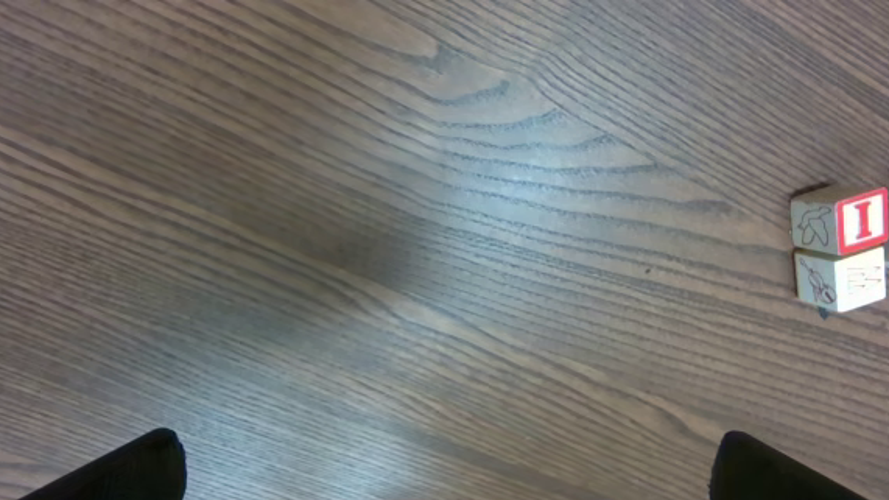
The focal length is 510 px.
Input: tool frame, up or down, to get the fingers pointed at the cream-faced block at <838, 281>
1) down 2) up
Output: 1
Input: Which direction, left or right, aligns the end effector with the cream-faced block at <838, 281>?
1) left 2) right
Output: 2
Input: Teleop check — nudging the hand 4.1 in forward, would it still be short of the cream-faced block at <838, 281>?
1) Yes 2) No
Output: 1
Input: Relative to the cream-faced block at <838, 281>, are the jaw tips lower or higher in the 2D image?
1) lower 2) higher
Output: 1
